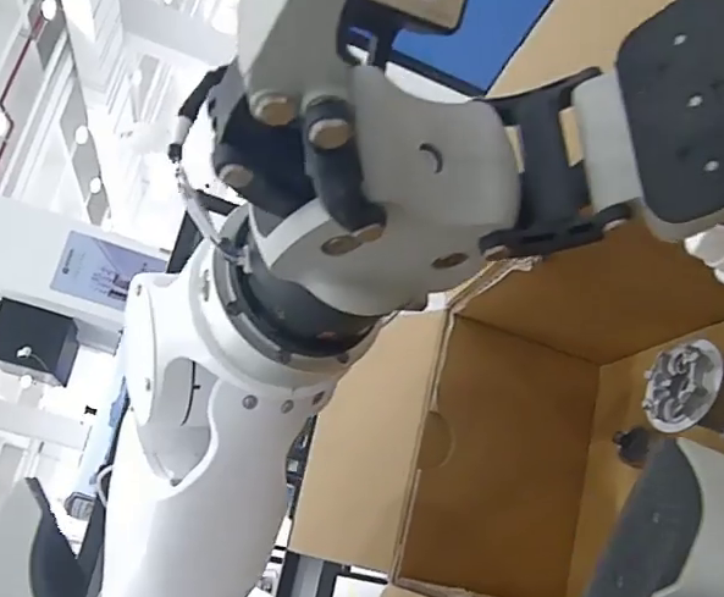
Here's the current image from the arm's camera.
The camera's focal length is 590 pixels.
From the camera's viewpoint, the farther of the spot at (x=515, y=276) and the spot at (x=536, y=112) is the spot at (x=515, y=276).
Measured in 3D, the distance from the spot at (x=536, y=112) to the spot at (x=155, y=591) is 0.262 m.
Looking through the camera, the spot at (x=105, y=183) is about 5.874 m away.
